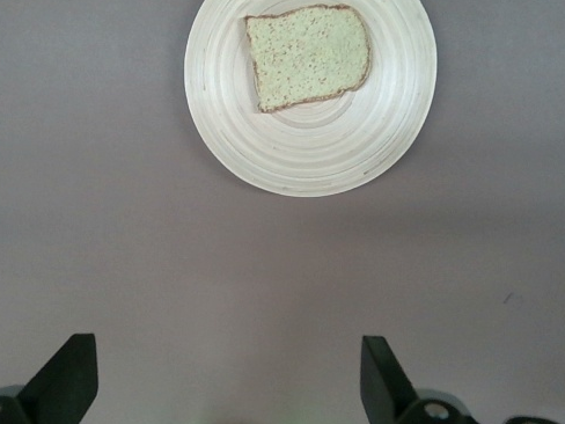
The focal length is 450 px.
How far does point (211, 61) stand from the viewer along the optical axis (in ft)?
1.780

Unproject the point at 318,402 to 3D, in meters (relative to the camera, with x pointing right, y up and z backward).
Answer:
(0.055, -0.291, -0.700)

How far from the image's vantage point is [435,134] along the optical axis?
59.9 centimetres

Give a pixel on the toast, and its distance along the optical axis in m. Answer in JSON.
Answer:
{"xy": [308, 56], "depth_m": 0.539}

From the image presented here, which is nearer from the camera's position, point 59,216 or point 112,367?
point 59,216

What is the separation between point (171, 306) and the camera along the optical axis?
2.155ft

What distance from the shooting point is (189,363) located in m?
0.681

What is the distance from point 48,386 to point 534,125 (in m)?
0.634

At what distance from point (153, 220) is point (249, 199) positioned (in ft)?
0.455

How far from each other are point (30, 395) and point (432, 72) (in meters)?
0.533

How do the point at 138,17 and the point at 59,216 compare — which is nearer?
the point at 138,17

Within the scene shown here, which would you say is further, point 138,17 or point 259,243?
point 259,243

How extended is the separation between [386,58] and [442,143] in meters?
0.141

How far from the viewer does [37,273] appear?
0.642m

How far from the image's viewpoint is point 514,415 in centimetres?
70.7

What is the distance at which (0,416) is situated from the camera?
100 mm

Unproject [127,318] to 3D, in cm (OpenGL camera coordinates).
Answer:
(-23.0, -15.7, -66.1)

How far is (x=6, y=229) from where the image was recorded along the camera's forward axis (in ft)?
2.045
